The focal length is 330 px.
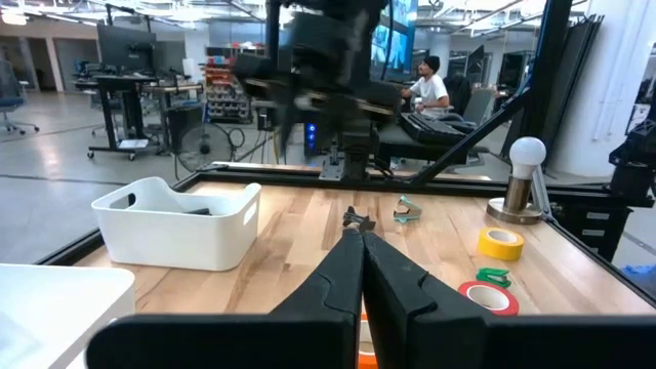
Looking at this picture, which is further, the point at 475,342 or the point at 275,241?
the point at 275,241

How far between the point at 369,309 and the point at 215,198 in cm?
51.5

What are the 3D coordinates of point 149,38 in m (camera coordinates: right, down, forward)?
(-1.975, -1.625, 3.574)

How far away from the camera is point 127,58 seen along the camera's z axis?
11.573 feet

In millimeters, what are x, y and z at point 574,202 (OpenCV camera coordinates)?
(613, 37, 826)

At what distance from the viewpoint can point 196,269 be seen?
1.480 ft

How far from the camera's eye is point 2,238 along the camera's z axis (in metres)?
2.045

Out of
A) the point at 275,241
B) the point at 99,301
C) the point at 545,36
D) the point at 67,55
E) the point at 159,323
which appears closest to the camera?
the point at 159,323

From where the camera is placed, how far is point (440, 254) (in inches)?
20.92

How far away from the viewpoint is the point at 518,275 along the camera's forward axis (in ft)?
1.604

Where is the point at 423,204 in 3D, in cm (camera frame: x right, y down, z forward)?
(20.3, 3.6, 72.4)

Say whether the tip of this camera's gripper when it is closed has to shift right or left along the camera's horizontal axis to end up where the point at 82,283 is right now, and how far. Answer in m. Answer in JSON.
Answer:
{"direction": "left", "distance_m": 0.230}

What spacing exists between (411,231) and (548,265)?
0.716 feet

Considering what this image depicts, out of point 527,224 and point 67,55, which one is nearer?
point 527,224

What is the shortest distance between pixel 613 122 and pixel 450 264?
4253 millimetres

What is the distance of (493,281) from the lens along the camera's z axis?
462 mm

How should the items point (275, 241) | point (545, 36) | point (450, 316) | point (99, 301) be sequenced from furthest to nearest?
point (545, 36) → point (275, 241) → point (99, 301) → point (450, 316)

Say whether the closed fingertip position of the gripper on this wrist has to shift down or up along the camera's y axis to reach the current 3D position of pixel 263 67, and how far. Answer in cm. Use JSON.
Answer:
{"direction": "up", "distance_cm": 13.9}

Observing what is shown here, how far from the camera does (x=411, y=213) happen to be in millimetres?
663

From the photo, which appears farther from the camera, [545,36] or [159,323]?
[545,36]

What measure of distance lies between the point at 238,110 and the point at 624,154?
4019 mm

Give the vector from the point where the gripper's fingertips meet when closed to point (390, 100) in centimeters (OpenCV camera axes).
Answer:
(5.3, -11.2, 24.4)

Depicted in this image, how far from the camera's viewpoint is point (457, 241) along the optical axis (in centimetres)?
57.5

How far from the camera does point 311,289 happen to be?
0.065 meters

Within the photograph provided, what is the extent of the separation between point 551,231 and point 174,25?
16.185 ft

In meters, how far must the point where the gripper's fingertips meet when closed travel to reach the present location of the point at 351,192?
0.668

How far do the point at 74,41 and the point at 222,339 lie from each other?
19.824 ft
